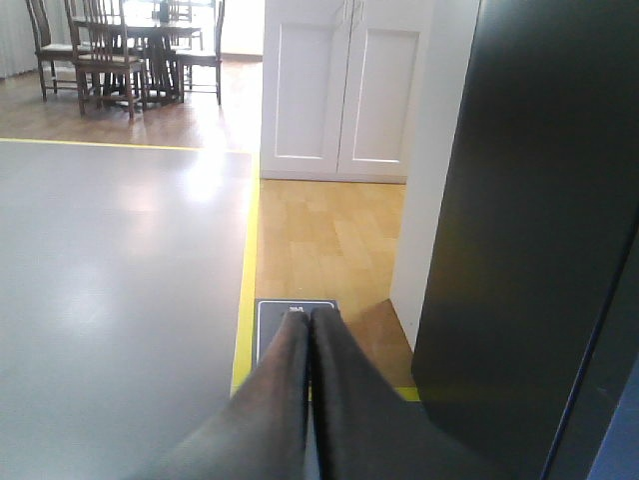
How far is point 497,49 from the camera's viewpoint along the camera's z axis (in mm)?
905

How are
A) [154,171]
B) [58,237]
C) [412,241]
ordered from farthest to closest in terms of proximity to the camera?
[154,171], [58,237], [412,241]

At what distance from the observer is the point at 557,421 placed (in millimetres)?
719

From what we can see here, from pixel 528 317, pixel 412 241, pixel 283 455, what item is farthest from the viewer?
pixel 412 241

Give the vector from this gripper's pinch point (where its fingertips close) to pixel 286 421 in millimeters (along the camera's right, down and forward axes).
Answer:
(-3, -2, -50)

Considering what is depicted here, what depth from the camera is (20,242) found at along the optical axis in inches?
76.85

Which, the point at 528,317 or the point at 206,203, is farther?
the point at 206,203

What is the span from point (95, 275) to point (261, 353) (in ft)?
2.407

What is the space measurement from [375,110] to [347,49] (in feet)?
1.126

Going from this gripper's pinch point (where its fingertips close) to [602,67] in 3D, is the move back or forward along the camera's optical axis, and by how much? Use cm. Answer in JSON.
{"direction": "forward", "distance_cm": 51.8}

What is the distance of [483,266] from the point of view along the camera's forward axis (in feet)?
3.149

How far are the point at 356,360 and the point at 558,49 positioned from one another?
792 millimetres

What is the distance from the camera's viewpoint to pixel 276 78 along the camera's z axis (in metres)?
2.474

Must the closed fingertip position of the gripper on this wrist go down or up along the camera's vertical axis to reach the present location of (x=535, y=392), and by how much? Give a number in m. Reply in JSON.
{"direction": "down", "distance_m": 0.232}

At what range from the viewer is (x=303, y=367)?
0.291 feet

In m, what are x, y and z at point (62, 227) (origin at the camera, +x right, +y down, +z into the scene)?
(-1.031, 0.008, 2.079)

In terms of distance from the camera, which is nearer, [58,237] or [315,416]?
[315,416]

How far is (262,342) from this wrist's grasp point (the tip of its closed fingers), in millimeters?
1417

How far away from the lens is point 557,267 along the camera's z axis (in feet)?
2.400

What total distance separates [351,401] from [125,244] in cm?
203.4

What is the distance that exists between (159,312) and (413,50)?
1775mm

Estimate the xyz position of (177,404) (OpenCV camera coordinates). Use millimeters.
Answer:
(-338, 467, 1289)

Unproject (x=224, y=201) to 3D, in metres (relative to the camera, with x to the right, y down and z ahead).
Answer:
(-0.403, -0.115, 2.377)

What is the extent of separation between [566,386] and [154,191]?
211.4cm

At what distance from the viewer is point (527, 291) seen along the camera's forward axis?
2.652 feet

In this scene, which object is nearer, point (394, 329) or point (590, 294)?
point (590, 294)

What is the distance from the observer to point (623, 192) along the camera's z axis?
1.966 ft
